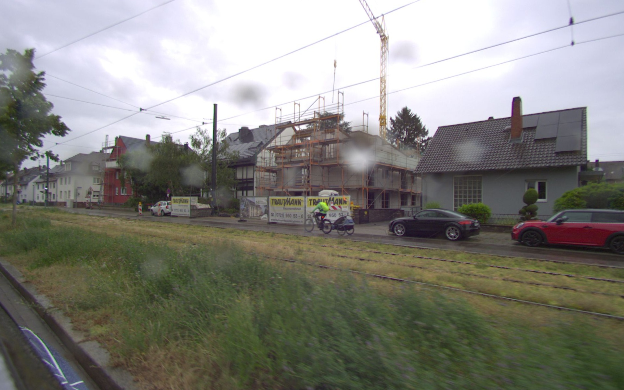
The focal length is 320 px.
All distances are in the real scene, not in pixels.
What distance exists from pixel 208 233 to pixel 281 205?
24.6 feet

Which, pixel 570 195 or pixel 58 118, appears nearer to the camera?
pixel 58 118

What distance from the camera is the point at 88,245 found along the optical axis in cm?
787

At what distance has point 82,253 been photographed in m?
7.12

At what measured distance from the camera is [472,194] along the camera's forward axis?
22.1 metres

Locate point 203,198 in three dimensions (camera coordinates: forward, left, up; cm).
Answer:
(3847, 1224, -56)

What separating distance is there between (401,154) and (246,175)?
18.2 meters

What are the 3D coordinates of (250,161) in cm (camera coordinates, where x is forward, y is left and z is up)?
(3653, 638, 361)

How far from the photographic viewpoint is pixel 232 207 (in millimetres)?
34616

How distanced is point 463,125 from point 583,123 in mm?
7744

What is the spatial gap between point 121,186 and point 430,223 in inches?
1773

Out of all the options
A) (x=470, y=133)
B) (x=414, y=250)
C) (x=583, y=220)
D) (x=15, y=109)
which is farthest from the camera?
(x=470, y=133)

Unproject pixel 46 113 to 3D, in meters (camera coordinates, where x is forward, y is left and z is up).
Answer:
(13.56, 10.88, 3.27)

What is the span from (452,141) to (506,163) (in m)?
5.35

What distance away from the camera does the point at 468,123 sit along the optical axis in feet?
86.7

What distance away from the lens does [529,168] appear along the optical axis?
783 inches

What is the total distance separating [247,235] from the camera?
14.6 meters

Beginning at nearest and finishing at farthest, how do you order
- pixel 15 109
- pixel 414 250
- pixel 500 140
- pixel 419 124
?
pixel 414 250, pixel 15 109, pixel 500 140, pixel 419 124

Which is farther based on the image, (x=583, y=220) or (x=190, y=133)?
(x=190, y=133)

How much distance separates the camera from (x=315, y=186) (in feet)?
93.9

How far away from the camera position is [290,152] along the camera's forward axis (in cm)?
3168

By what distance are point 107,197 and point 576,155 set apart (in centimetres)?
6506
